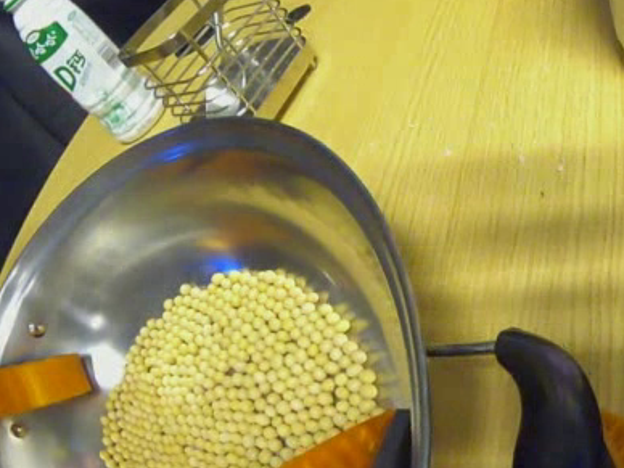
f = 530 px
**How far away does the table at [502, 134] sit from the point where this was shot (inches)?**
Around 9.5 in.

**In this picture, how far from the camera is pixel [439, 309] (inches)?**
Around 8.3 in.

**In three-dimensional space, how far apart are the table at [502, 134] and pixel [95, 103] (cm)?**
Around 34.7 cm.

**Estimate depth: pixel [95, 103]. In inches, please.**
Around 16.4 in.

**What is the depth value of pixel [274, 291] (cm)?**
Around 24.6 cm.

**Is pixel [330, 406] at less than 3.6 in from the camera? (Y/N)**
N.

